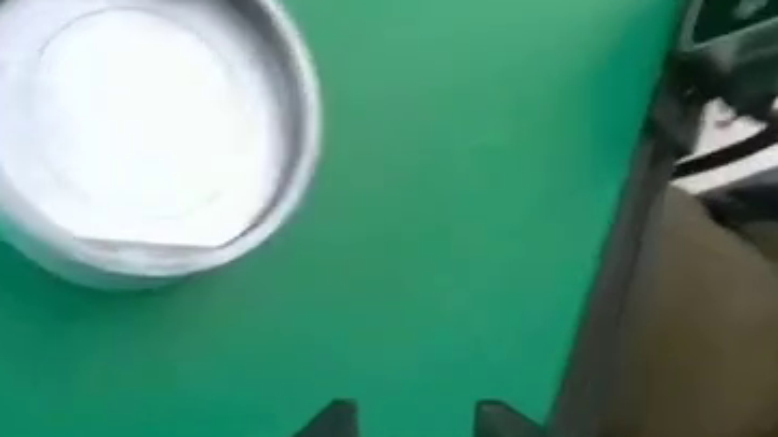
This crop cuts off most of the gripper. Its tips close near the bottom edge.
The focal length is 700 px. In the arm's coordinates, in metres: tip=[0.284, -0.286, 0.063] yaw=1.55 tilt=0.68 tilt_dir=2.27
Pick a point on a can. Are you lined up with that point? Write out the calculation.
Can: pixel (130, 89)
Going straight down, the gripper lands at: (255, 408)
Gap right in the picture ≈ -0.037 m
Gap up in the picture ≈ 0.061 m
Picture right, in the arm's axes = (cos(yaw), sin(yaw)) = (cos(1.55), sin(1.55)) = (0.021, 1.000)
Picture up, in the arm's axes = (-sin(yaw), cos(yaw)) = (-1.000, 0.021)
Move = gap right × picture right + gap up × picture up = -0.037 × (0.021, 1.000) + 0.061 × (-1.000, 0.021) = (-0.062, -0.036) m
Target = tip + move = (0.284, -0.286) + (-0.062, -0.036) = (0.222, -0.322) m
Length of the move = √((-0.062)² + (-0.036)²) = 0.072 m
Lined up (within 0.02 m)? 0.072 ≥ 0.02, so no
